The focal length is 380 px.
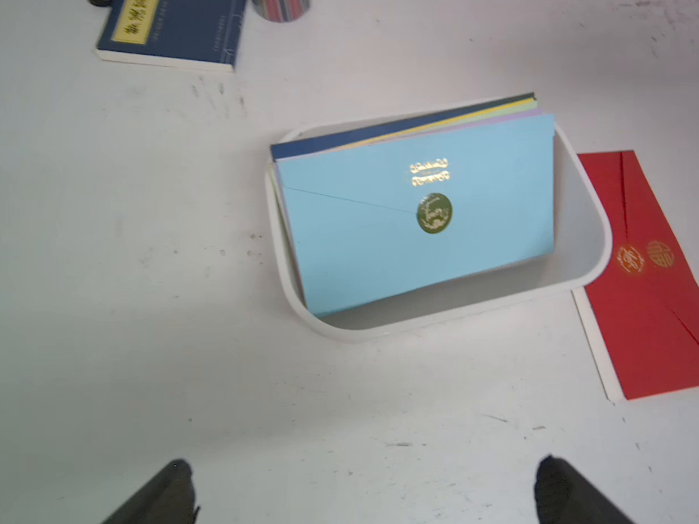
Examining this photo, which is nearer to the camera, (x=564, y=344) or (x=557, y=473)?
(x=557, y=473)

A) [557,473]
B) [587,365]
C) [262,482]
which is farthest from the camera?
[587,365]

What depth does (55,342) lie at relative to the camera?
29.1 centimetres

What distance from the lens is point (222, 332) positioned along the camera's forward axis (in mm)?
296

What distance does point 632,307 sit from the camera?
1.028 ft

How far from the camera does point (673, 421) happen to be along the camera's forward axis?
0.919 feet

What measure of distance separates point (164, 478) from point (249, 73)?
38.5 cm

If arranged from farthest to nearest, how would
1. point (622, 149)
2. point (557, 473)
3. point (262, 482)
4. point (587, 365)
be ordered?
point (622, 149) → point (587, 365) → point (262, 482) → point (557, 473)

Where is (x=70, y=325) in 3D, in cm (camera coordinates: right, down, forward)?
(-20.5, 4.4, 29.5)

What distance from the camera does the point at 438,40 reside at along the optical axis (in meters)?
0.427

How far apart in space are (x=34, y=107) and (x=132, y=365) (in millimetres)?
254

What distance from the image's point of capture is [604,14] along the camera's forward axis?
463 millimetres

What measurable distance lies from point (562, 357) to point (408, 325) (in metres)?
0.150

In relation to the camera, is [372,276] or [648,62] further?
[648,62]

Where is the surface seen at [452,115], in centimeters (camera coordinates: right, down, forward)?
(8.1, -10.7, 28.9)

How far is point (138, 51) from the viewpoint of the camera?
0.388 metres

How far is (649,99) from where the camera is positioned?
40.9 centimetres

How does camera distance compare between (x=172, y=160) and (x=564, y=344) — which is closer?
(x=564, y=344)

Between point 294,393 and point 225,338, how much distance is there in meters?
0.066

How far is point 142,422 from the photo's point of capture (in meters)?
0.272

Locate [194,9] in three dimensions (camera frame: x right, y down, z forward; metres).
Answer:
(-0.161, -0.249, 0.413)

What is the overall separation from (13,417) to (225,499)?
0.153 meters

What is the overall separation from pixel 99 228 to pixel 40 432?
0.145 m
